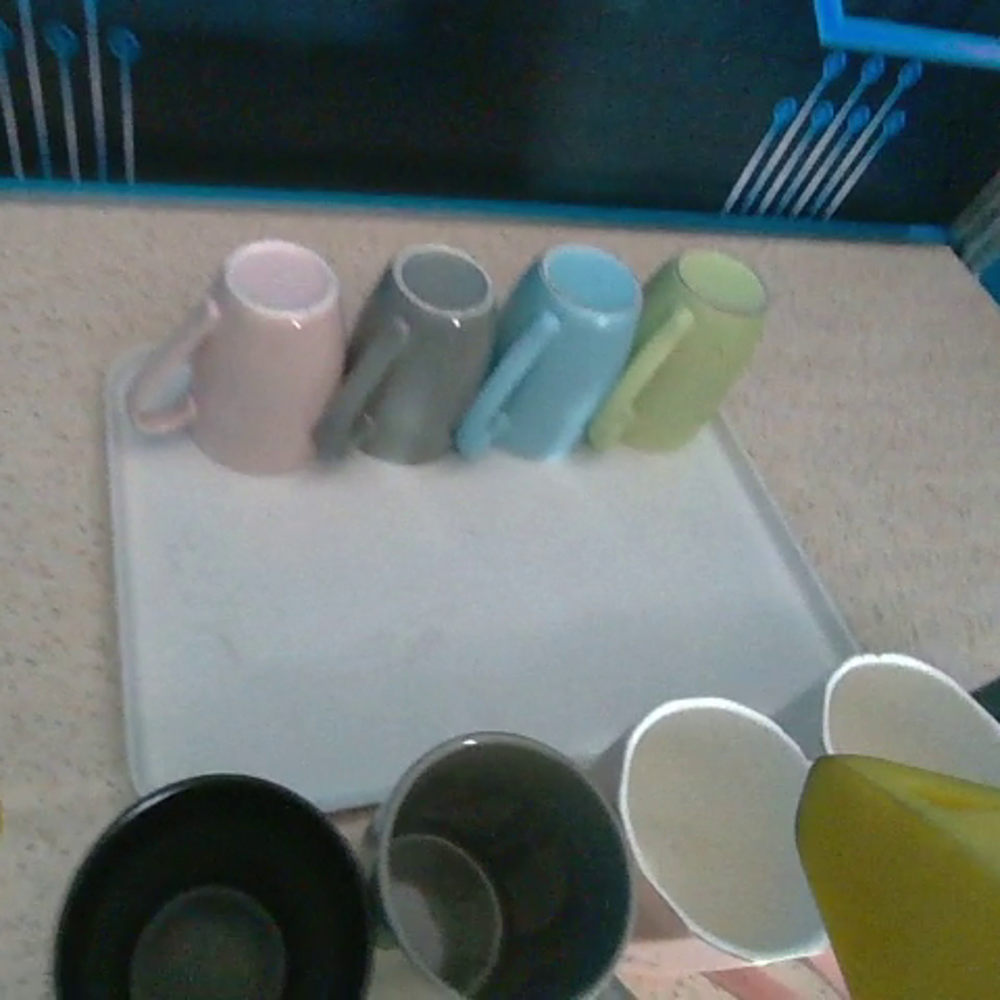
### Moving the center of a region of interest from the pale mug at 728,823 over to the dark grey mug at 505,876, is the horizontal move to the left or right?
left

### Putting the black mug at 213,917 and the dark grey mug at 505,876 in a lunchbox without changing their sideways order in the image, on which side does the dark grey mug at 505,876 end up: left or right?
right

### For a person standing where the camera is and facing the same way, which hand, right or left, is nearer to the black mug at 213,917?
left

